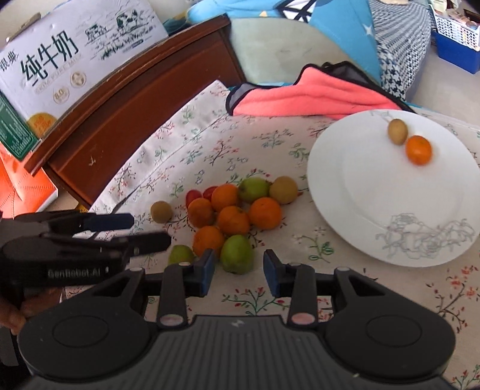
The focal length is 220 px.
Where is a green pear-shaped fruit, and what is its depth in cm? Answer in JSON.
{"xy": [237, 253], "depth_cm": 17.8}
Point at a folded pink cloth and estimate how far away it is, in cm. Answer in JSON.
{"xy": [315, 96], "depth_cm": 28.6}
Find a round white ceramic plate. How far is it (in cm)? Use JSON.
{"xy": [360, 216], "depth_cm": 17.1}
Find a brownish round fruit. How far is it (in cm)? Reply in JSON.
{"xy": [397, 131], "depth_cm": 19.1}
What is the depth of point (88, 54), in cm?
26.8
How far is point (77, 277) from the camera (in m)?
0.107
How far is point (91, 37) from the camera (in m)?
0.256
